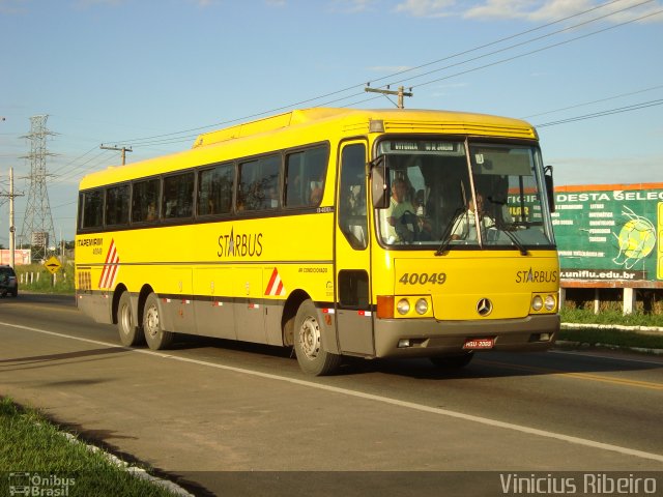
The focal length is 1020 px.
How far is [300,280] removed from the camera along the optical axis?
13.9 metres

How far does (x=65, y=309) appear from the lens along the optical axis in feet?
119

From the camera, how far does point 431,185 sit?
12.3m

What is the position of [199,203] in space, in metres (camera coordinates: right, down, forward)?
(-2.25, -0.77, 17.28)

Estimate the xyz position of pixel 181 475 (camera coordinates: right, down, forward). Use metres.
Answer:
(-1.15, 1.74, 7.79)

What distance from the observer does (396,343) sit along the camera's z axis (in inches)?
468

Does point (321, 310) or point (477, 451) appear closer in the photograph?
point (477, 451)

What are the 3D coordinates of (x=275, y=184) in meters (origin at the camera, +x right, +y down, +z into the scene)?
(-0.83, -0.93, 14.85)

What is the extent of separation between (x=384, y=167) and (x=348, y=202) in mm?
1075

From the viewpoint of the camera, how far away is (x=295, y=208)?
14.2 metres

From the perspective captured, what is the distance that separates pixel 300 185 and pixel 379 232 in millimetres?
2316

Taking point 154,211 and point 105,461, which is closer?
point 105,461

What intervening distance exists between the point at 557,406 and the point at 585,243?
20518mm

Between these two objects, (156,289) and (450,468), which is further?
(156,289)

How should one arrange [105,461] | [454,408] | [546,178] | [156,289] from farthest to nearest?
[156,289] > [546,178] > [454,408] > [105,461]

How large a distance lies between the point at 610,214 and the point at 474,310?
749 inches

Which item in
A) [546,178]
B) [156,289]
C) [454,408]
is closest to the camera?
[454,408]

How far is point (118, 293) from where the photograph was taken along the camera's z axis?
67.4 feet

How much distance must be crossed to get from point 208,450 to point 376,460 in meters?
1.52

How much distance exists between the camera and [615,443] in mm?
8695

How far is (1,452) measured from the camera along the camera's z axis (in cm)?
797

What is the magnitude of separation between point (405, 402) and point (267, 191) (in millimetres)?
4897

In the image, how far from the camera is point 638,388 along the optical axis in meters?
12.4
